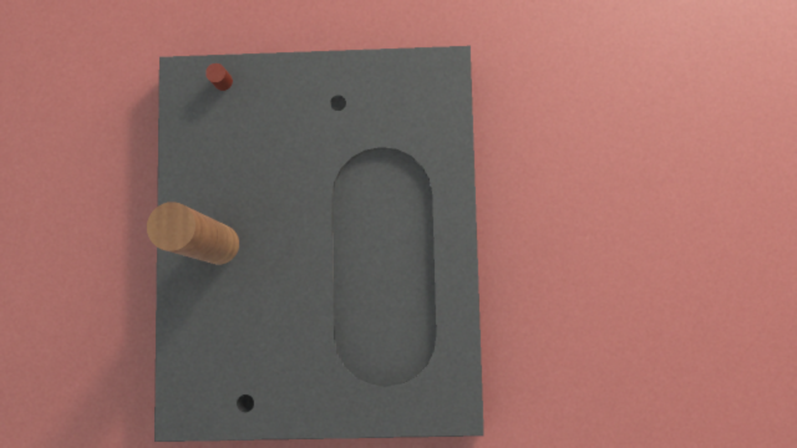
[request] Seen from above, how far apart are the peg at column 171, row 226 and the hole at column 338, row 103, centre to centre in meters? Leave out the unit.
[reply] 0.076
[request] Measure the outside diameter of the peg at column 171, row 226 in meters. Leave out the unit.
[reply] 0.016
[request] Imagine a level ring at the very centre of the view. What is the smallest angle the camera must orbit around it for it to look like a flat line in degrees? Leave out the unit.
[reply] 83
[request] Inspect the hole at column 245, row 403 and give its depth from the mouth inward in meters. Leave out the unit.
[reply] 0.010
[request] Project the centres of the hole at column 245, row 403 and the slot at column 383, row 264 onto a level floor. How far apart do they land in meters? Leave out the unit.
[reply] 0.078
